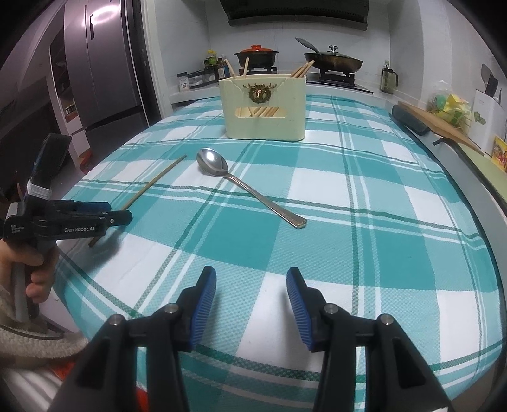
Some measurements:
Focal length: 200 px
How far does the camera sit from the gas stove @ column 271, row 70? 84.5cm
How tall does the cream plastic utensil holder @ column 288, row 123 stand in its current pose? 11.8cm
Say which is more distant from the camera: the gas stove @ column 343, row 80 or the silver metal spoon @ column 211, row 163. the gas stove
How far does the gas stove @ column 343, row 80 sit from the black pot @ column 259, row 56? 45.3cm
